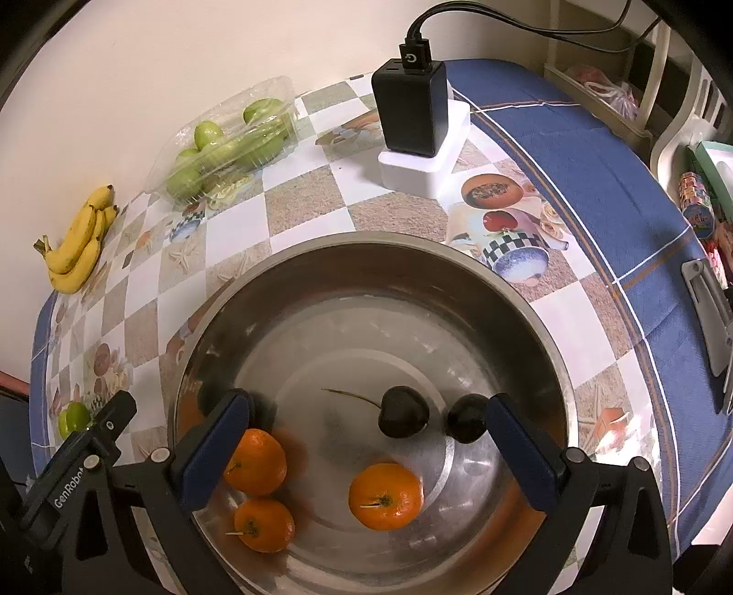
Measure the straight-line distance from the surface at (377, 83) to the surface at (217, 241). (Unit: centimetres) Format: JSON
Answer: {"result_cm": 18.8}
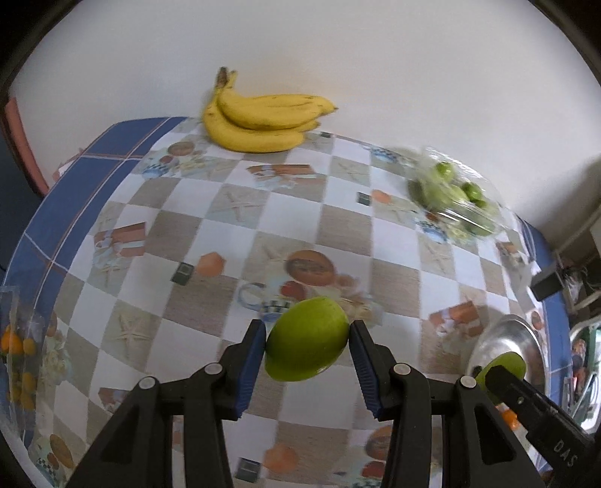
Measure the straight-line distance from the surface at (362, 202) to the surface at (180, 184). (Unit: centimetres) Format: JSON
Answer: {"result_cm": 25.4}
